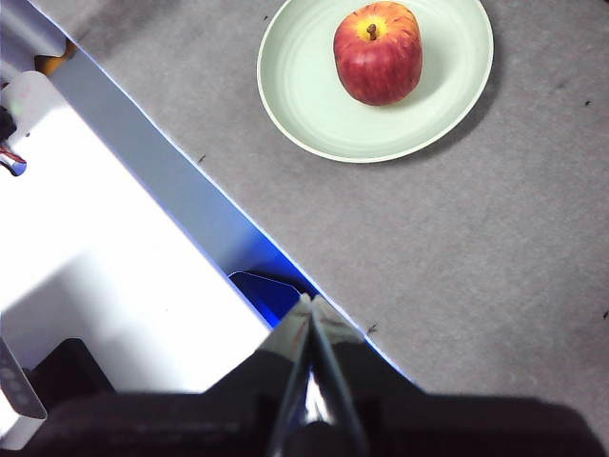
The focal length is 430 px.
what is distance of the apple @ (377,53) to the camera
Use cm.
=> 31.3 centimetres
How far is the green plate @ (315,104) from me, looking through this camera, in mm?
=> 393 millimetres
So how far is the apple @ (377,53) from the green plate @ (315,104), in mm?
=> 93 millimetres
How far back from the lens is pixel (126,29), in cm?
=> 46.1 centimetres
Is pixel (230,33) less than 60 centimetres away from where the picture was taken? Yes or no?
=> yes
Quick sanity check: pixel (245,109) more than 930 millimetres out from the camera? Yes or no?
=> no
